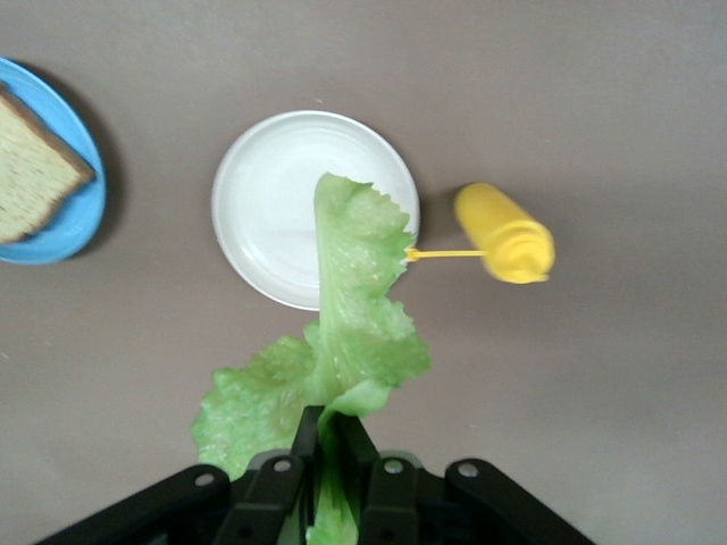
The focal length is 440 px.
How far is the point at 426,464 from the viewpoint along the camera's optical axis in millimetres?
576

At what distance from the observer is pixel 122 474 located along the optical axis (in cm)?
60.1

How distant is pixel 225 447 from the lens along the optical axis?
17.5 cm

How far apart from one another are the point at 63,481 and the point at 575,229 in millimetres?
740

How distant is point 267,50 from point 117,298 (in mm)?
317

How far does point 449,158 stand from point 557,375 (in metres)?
0.286

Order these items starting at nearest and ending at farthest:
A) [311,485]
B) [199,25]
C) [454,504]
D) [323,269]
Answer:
1. [454,504]
2. [311,485]
3. [323,269]
4. [199,25]

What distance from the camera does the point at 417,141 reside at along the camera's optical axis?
1.372ft

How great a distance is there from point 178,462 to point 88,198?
0.365 meters

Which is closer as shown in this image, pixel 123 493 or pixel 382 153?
pixel 382 153

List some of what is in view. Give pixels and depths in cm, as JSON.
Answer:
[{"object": "leaf", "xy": [354, 295], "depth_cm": 15.2}]

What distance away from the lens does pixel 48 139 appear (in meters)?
0.409

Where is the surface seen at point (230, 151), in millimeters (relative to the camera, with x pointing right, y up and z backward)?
(-125, 113, -402)

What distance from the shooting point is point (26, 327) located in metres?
0.515

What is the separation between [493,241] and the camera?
310mm

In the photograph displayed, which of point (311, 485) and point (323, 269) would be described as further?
point (323, 269)

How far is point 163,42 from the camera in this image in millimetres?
393

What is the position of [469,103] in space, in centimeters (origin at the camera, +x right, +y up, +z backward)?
(9.5, 15.7, -40.4)
